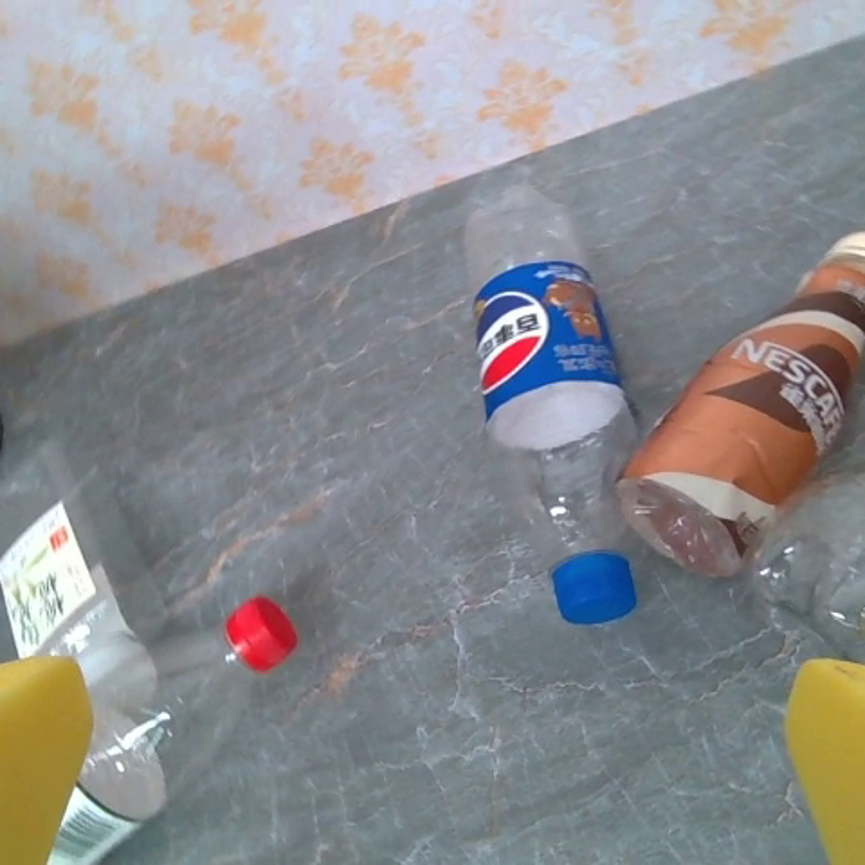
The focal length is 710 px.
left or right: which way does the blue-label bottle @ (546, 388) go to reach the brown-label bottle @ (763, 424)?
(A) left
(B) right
B

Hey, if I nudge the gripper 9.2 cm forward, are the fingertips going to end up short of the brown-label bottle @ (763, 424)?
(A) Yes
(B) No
A

